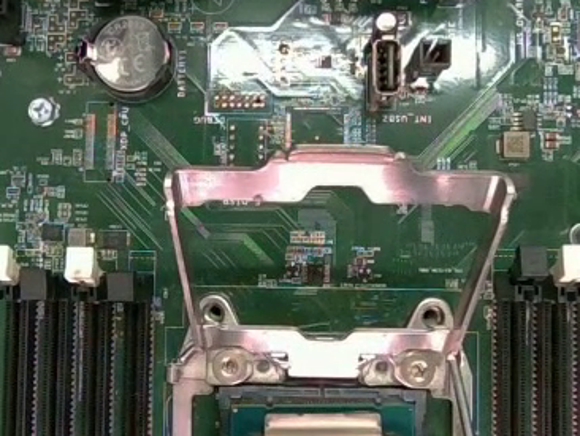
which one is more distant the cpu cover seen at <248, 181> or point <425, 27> Point <425, 27>.
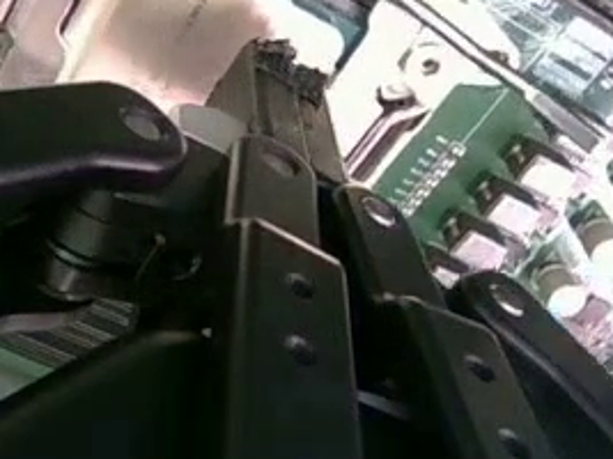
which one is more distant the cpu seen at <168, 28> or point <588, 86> Point <588, 86>.
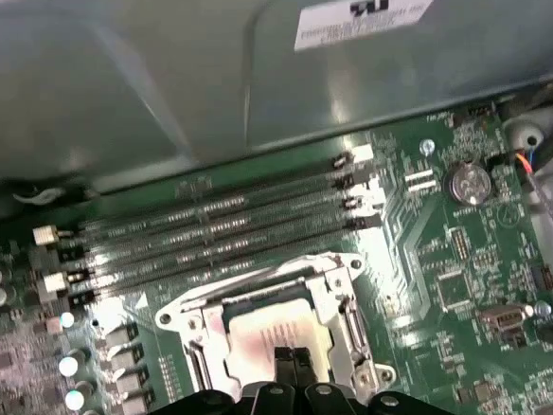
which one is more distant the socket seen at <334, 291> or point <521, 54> The socket seen at <334, 291>.
